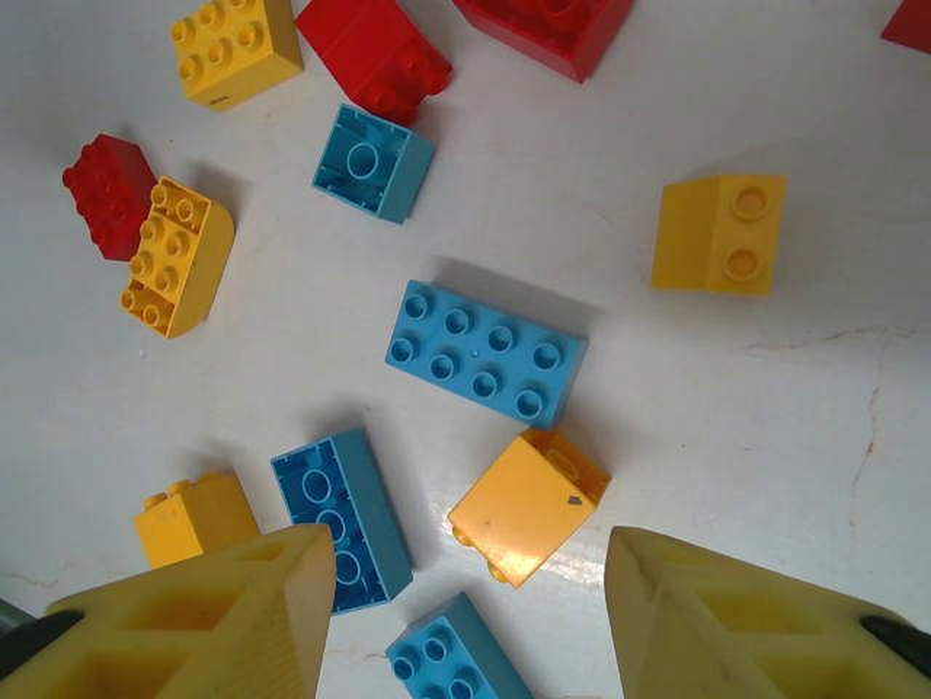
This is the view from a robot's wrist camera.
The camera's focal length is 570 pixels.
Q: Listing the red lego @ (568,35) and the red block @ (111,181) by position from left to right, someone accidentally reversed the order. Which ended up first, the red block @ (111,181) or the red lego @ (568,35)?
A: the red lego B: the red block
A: A
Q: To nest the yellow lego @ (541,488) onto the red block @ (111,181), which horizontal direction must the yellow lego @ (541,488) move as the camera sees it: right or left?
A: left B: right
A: A
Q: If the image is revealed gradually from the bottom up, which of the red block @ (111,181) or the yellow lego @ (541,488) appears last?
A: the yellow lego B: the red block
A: B
